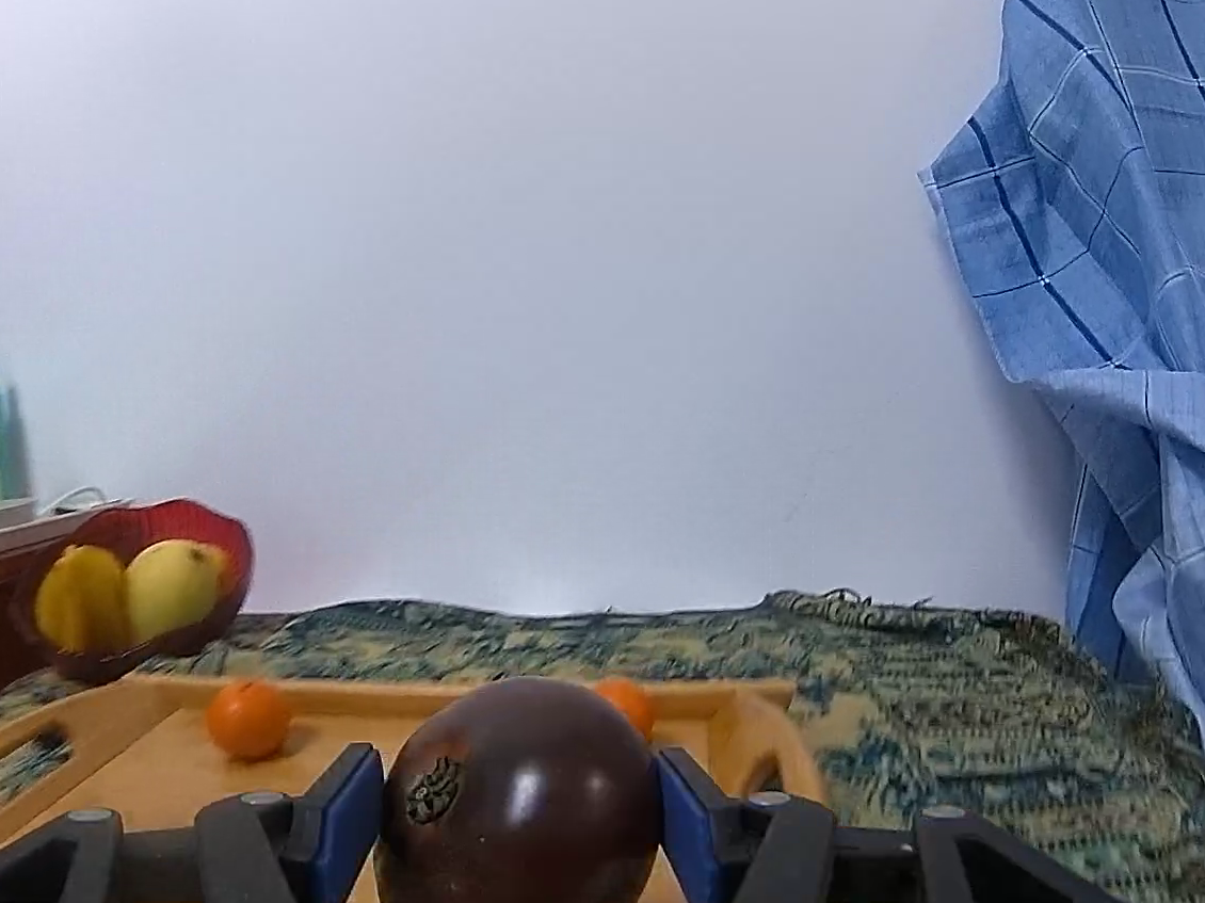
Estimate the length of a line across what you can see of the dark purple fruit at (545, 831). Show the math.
Real size: about 4.4 cm
Endpoints: (386, 805), (655, 850)
Apparent size = sqrt((655 - 386)^2 + (850 - 805)^2) = 273 px
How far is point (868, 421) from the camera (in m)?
0.662
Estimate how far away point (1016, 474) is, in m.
0.639
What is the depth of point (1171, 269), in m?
0.411
